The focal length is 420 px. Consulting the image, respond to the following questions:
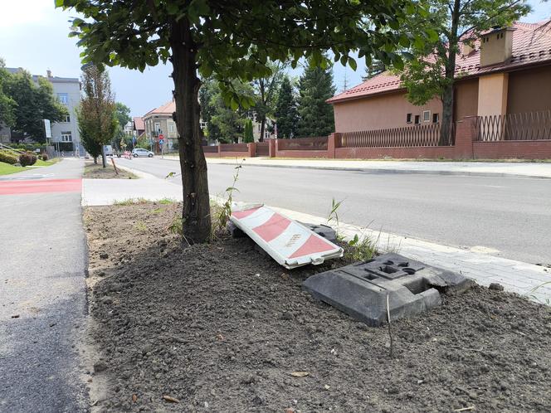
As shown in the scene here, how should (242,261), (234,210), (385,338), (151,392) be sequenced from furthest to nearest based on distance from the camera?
(234,210), (242,261), (385,338), (151,392)

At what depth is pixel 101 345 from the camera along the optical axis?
2.74 m

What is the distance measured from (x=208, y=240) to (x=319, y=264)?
47.6 inches

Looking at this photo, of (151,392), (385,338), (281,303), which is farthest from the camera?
(281,303)

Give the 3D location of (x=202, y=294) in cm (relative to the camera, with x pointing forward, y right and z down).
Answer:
(312, -54, 65)

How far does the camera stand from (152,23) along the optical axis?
3.81 metres

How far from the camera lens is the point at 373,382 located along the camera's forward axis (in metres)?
2.11

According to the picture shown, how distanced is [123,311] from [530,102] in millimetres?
25564

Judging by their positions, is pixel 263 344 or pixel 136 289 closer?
pixel 263 344

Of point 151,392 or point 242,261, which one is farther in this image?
point 242,261

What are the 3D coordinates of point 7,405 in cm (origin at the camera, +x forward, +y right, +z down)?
(216, -138, 102)

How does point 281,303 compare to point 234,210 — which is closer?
point 281,303

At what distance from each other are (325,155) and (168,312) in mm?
30208

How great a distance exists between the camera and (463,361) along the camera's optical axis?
88.2 inches

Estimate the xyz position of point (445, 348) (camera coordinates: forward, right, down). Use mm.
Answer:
(2375, 957, 803)

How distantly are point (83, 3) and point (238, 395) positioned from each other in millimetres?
3232

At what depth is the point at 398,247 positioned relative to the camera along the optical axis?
512 centimetres

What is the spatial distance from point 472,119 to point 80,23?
2119cm

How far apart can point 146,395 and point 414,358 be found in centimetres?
141

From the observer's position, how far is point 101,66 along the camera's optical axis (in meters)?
3.69

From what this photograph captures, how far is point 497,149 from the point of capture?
20.3 m

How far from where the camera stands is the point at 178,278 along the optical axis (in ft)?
11.3

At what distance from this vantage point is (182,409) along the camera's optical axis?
6.52ft
